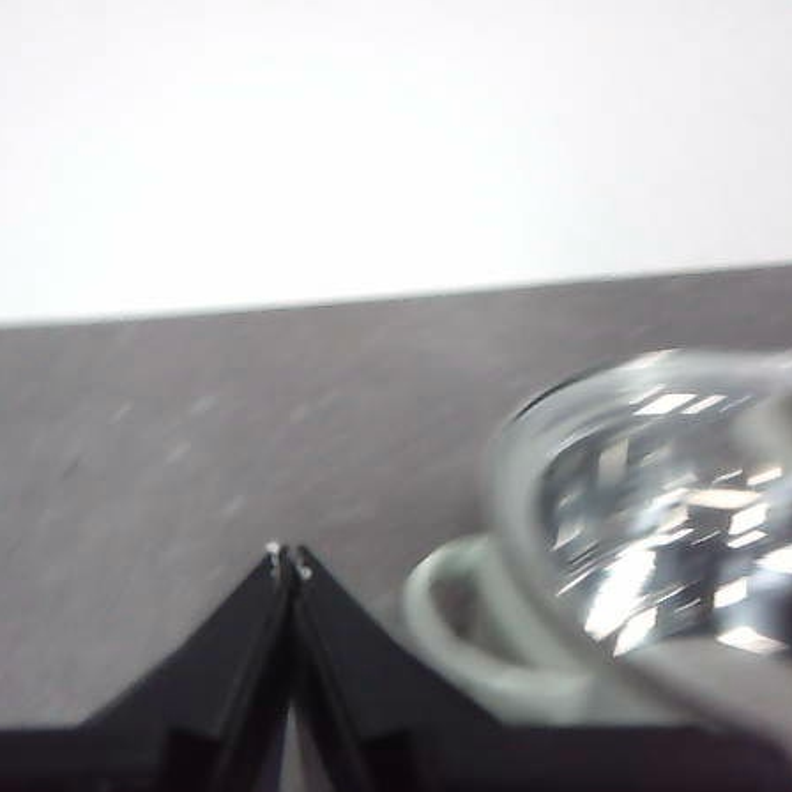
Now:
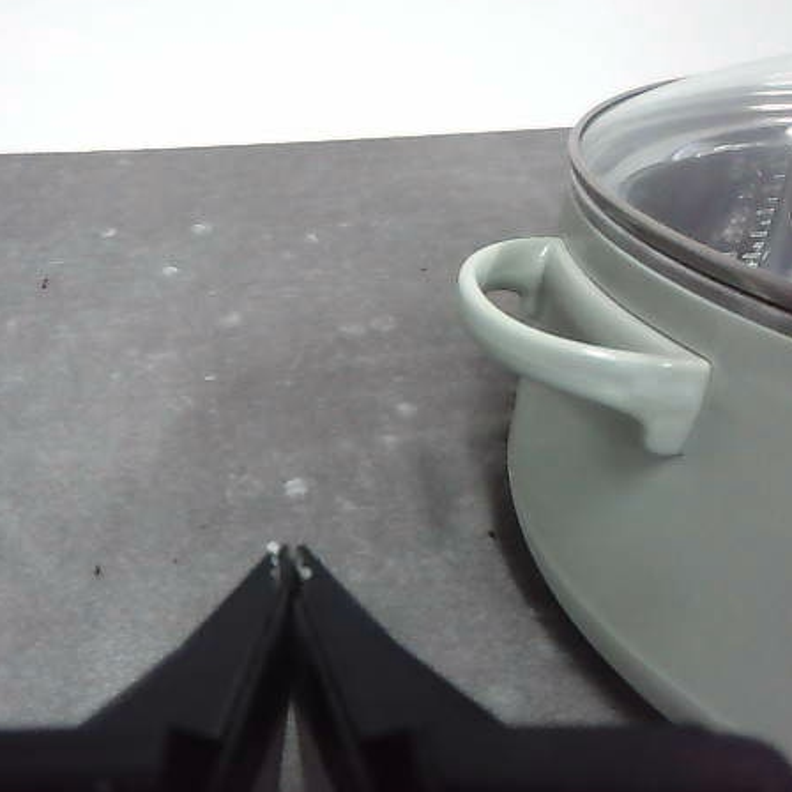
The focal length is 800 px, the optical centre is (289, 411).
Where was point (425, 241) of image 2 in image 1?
[398, 417]
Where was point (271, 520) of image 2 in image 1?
hidden
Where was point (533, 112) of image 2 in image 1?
[492, 270]
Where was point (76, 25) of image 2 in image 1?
[87, 216]
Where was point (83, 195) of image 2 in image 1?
[96, 369]
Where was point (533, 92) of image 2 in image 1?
[491, 254]
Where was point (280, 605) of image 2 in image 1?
on the gripper
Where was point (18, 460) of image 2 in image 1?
[58, 662]
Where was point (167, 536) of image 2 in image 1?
hidden
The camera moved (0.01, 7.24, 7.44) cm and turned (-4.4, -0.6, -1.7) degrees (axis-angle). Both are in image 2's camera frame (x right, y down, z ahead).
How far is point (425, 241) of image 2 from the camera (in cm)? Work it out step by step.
In image 1: (398, 417)
Lens distortion: small
With the camera's turn undone = (398, 417) rotated by (4.4, 0.6, 1.7) degrees = (407, 359)
Parallax in y = 359 - 241 = 118 px
Pixels from centre = 359 - 411 = -52 px
Depth = (focal length * move down - pixels from centre * move ahead) / parallax = (800 * 7.24 - (-52) * 7.44) / 118 = (5792 - (-386.88)) / 118 = 6178.88 / 118 = 52.4 cm
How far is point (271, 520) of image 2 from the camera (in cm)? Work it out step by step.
In image 1: hidden, so can't triangulate
Depth ~ 31.0 cm
